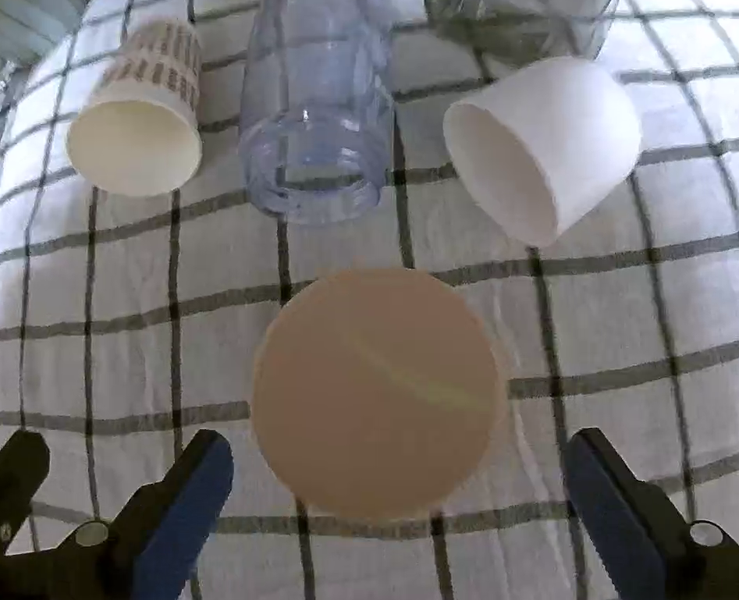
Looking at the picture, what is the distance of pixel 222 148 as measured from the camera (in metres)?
0.247

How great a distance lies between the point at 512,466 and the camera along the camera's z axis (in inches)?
7.29

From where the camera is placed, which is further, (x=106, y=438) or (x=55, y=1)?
(x=55, y=1)

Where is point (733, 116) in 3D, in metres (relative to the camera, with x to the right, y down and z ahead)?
(0.210, -0.108, 0.205)

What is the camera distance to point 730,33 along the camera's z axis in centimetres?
21.8

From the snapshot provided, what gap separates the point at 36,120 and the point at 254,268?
25.0cm

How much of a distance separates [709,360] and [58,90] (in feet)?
1.511

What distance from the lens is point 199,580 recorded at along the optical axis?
0.632 feet

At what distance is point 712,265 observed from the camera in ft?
0.621

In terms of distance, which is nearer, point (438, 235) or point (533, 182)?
point (533, 182)

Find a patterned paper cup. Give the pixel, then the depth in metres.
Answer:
[141,120], 0.197 metres

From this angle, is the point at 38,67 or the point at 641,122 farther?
the point at 38,67

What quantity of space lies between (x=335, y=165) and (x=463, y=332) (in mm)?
122

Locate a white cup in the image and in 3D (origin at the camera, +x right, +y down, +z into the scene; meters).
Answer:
(545,151), at (0.059, -0.051, 0.150)

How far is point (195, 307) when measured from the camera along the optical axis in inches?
8.90

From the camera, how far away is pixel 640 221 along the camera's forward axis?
0.661 feet

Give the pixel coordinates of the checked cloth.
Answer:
[701,331]

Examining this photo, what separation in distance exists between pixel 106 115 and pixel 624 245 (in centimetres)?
25.1

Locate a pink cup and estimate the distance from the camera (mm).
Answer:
(378, 389), 100 mm

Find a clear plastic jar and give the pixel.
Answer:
(317, 97)

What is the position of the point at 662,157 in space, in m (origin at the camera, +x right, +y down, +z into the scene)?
(0.150, -0.075, 0.207)

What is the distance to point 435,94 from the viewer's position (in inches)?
9.24
